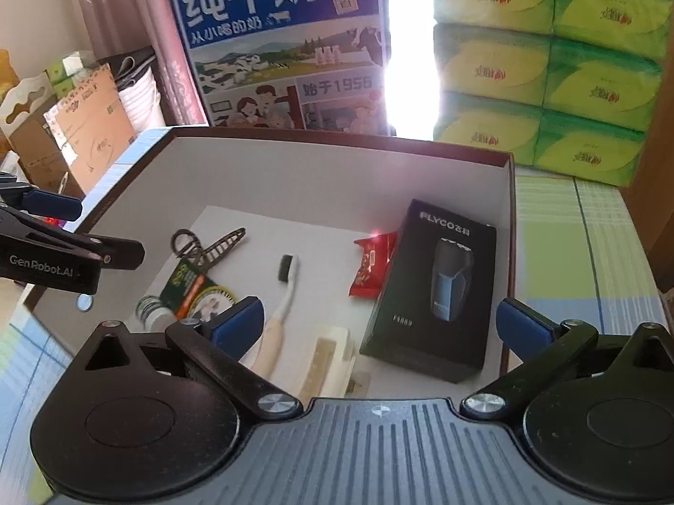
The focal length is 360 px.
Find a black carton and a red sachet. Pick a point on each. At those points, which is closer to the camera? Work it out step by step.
Black carton: pixel (430, 318), depth ≈ 23.3 cm
Red sachet: pixel (377, 247), depth ≈ 31.8 cm
Compare the depths: 23.3 < 31.8
Closer to the camera: black carton
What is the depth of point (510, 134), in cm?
39.9
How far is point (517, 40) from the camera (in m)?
0.326
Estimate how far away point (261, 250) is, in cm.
35.8
